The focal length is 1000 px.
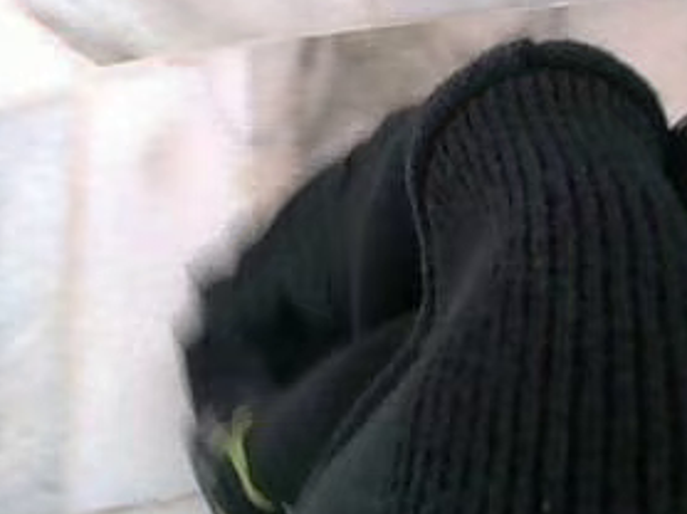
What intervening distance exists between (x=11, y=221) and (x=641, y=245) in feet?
2.259

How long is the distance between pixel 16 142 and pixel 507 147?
69.3cm

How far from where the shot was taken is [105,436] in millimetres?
678

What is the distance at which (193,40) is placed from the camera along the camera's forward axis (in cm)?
74.4

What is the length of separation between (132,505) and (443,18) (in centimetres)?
40.9

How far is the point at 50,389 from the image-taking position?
684mm

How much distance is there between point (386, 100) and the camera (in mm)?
741

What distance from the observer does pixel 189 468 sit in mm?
675

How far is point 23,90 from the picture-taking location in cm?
72.9

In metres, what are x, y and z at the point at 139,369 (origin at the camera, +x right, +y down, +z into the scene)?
(-0.130, 0.072, 0.689)

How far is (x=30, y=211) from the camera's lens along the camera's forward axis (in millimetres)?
710

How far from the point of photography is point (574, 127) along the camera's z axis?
2.87 inches

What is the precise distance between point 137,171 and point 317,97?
13.7 cm

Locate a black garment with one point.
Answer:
[539,436]

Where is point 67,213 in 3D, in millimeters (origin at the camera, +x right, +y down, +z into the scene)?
(-184, -32, 710)
